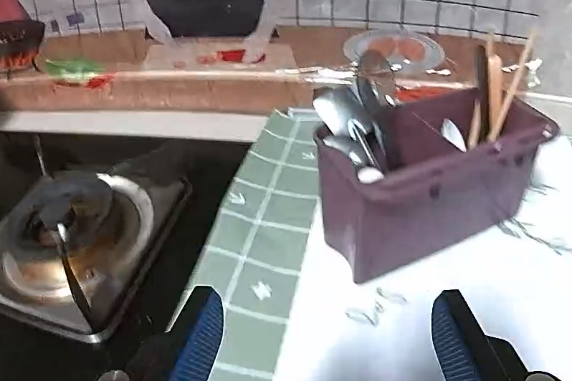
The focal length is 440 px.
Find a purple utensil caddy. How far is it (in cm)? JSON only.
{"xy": [444, 193], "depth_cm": 31.8}
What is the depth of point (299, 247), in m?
0.373
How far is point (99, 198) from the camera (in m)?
0.370
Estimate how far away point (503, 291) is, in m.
0.328
